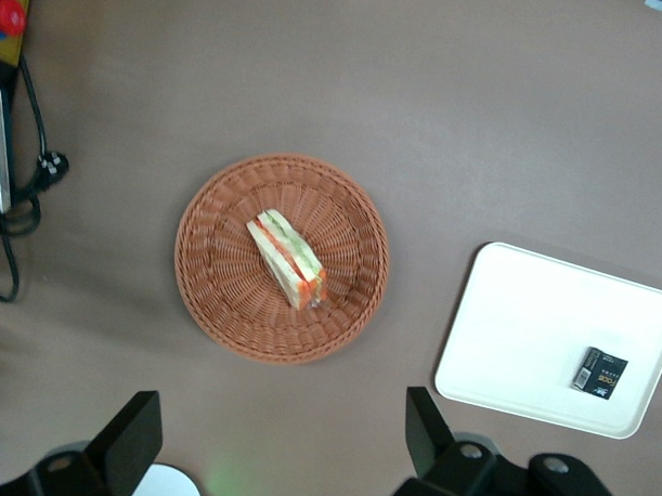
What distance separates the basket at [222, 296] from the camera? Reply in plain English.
62.1 cm from the camera.
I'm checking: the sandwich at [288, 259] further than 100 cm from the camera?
nope
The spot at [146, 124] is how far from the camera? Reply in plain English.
59.8 cm, roughly.
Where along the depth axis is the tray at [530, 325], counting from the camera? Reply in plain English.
I'd estimate 67.1 cm.
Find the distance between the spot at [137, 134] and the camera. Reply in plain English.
Maybe 59.9 cm.
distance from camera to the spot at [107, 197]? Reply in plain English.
Its depth is about 60.9 cm.
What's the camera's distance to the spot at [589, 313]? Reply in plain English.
Roughly 67.5 cm.
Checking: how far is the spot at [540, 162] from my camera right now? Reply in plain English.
Roughly 63.8 cm from the viewpoint.
